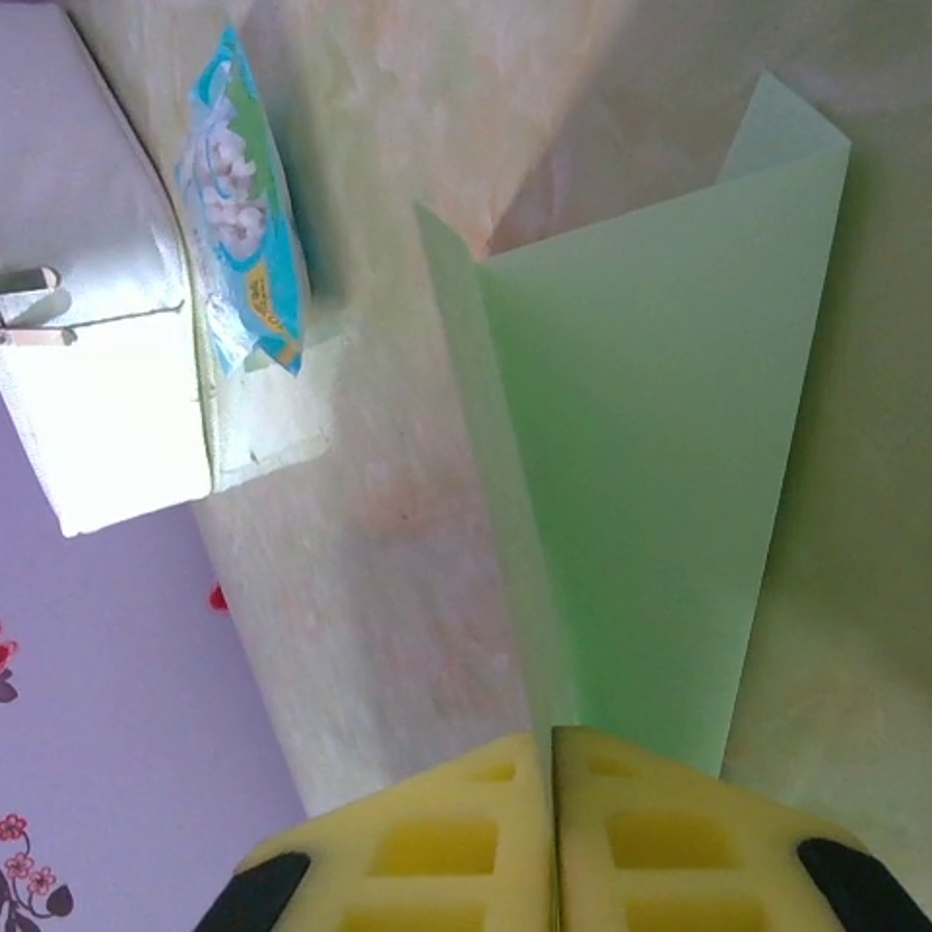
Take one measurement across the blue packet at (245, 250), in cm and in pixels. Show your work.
True size ≈ 8.4 cm
Opposite edges: (205, 67), (268, 356)
Size in pixels = √((268 − 205)² + (356 − 67)²) = 296 px
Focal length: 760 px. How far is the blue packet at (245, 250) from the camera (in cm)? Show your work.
Depth = focal length × true size / size in pixels = 760 × 8.4 / 296 = 21.6 cm
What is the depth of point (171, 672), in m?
0.68
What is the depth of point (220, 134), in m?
0.21
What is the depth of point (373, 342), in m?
0.21
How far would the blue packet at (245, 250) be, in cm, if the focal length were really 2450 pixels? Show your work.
Depth = focal length × true size / size in pixels = 2450 × 8.4 / 296 = 69.5 cm
